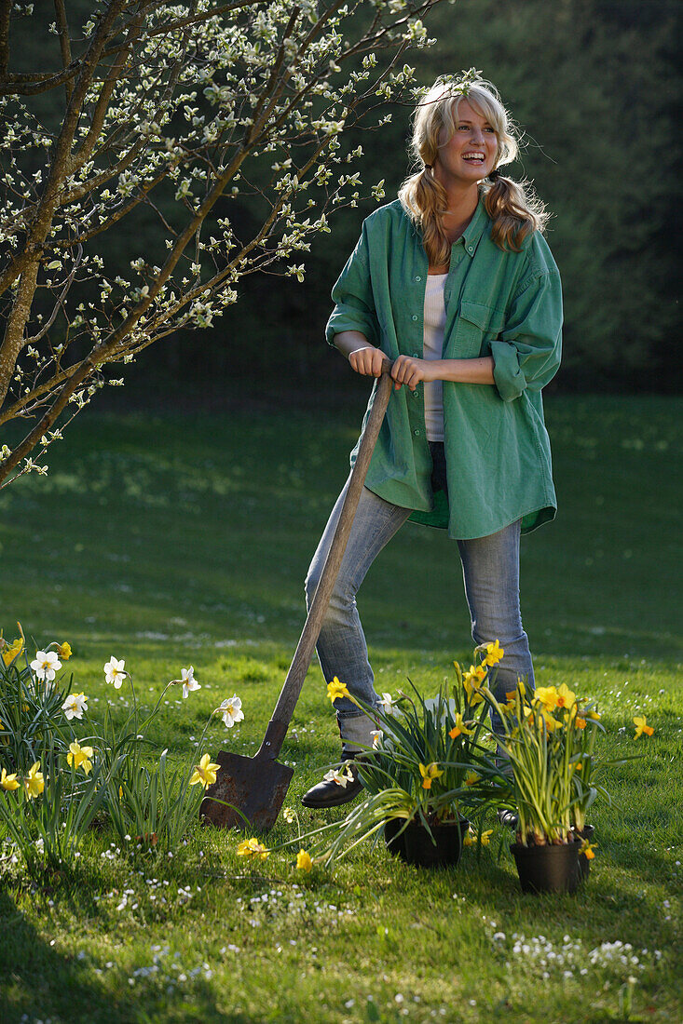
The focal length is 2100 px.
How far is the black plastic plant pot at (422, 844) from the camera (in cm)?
631.2
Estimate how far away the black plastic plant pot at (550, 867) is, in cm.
584.8
